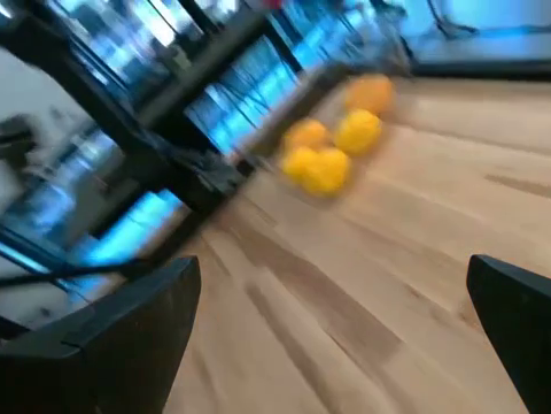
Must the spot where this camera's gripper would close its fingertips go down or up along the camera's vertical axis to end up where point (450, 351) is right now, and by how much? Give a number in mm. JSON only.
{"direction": "down", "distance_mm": 95}

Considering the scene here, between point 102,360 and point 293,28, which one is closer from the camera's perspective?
point 102,360

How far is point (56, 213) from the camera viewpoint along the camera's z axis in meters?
2.909

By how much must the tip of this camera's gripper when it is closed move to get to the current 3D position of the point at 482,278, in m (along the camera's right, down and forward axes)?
(0.036, 0.001, -0.012)

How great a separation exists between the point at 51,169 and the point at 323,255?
2.906 metres

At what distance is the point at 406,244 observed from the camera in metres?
0.376

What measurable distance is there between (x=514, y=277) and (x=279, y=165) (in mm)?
583

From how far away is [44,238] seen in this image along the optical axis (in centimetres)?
293.6

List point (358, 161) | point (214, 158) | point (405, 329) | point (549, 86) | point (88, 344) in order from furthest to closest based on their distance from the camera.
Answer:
point (214, 158), point (358, 161), point (549, 86), point (405, 329), point (88, 344)

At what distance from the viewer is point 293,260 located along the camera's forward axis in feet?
1.560

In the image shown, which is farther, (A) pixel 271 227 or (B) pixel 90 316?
(A) pixel 271 227

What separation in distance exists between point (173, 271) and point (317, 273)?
35.1 cm

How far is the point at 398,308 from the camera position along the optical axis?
33.5 centimetres

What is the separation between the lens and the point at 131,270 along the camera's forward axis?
0.704 meters

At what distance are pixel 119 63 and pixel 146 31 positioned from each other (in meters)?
0.326

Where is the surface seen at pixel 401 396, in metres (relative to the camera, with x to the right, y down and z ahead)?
(0.100, 0.150, 0.286)

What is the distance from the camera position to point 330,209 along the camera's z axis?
492mm

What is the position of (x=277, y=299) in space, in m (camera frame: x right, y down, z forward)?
(0.003, 0.111, 0.448)

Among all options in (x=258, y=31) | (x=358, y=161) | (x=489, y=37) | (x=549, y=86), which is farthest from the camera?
(x=489, y=37)

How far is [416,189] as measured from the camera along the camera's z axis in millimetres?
415

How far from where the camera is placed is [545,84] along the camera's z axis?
1.274ft

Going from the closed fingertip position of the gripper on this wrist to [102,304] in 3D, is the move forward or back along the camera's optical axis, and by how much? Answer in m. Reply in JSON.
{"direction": "back", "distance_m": 0.030}

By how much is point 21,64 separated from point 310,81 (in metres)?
2.583

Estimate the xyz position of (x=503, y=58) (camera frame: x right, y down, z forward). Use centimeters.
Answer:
(28.7, -18.8, 44.3)

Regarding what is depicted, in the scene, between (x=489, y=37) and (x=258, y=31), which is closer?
(x=258, y=31)

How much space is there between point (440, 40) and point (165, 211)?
7.092 ft

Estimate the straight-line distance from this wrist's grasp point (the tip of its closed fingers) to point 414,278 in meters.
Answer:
0.267
